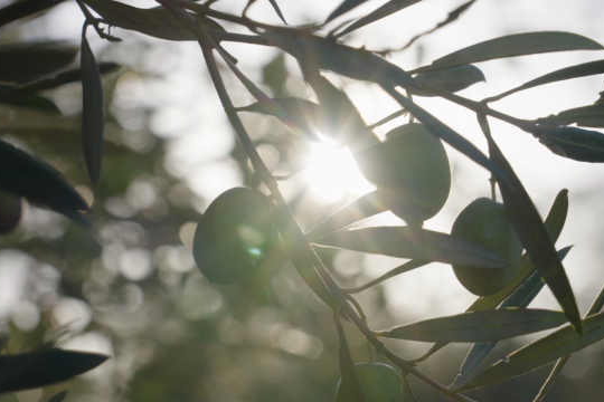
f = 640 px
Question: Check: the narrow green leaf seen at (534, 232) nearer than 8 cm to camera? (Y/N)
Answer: N

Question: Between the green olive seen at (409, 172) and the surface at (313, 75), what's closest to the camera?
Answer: surface at (313, 75)

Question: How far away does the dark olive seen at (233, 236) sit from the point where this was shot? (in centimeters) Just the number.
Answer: 16.4

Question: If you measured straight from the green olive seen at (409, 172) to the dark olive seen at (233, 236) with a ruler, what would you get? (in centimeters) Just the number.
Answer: 4.8

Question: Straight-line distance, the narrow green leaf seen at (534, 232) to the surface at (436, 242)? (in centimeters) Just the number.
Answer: 2.1

